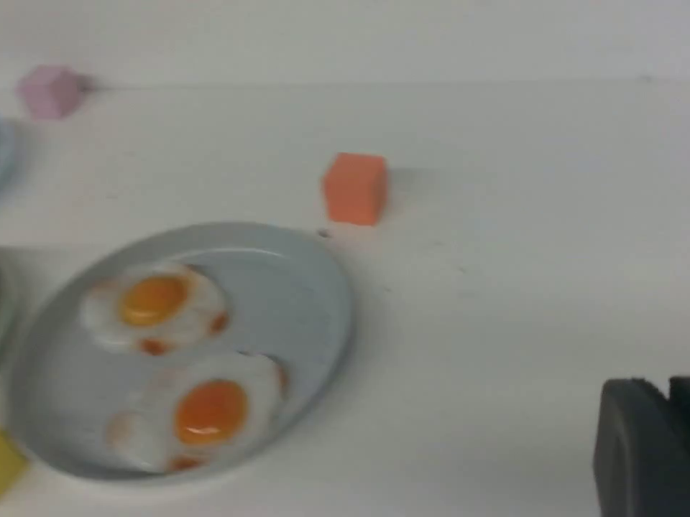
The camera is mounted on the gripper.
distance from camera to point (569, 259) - 39.7 cm
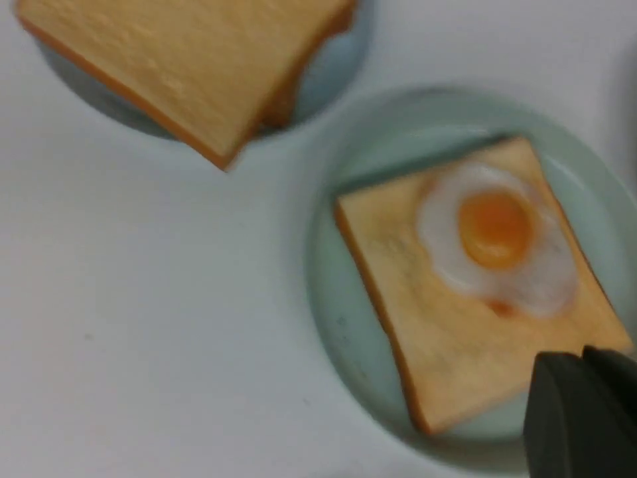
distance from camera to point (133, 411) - 28.2 cm
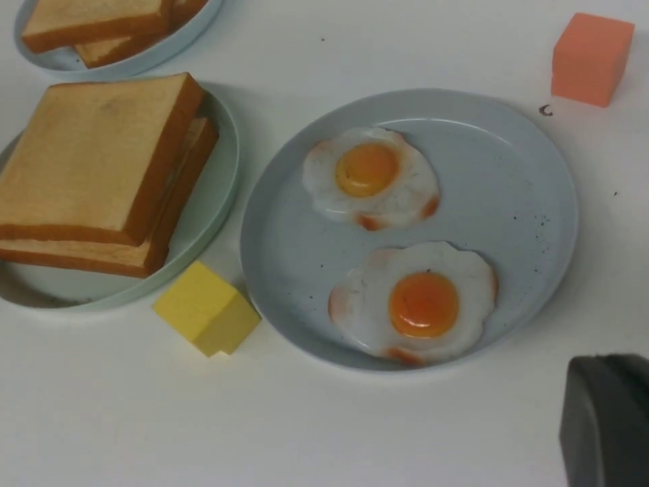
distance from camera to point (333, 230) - 36.3 cm
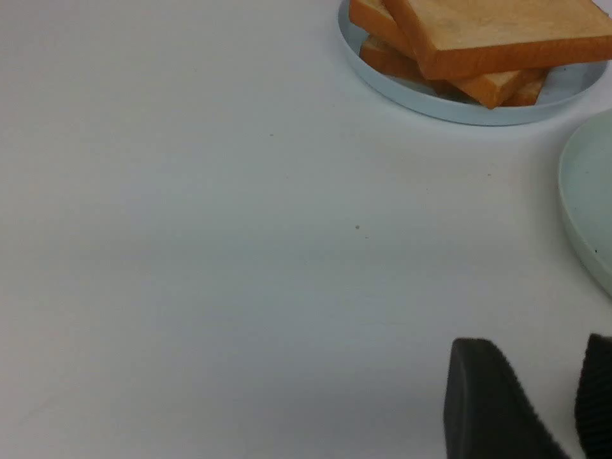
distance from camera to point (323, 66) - 38.3 cm
